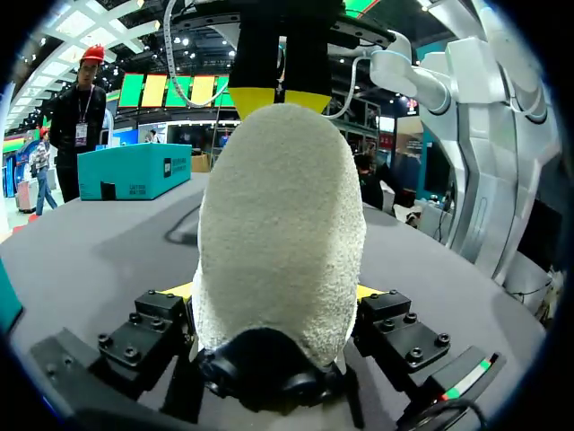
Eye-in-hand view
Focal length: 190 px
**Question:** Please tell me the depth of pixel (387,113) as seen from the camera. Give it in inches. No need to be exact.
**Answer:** 146in from the camera.

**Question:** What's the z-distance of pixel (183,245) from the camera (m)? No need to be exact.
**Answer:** Roughly 0.22m from the viewpoint.

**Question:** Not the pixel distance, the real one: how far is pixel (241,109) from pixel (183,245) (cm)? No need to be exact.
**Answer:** Estimated: 20cm.

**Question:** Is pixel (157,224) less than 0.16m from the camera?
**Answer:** no

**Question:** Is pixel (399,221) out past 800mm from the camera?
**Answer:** no

